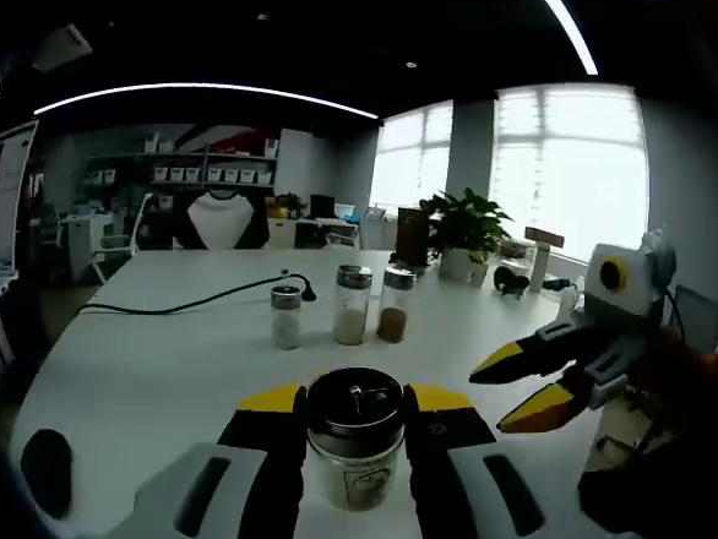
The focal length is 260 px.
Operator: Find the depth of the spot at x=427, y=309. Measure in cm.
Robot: 61.7 cm
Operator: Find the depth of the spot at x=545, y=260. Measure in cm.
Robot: 91.2 cm
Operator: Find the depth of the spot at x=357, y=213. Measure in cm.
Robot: 467.1 cm
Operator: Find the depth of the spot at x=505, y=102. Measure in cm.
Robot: 208.9 cm
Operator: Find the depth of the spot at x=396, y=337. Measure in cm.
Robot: 43.0 cm
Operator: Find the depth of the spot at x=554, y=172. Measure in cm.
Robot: 177.7 cm
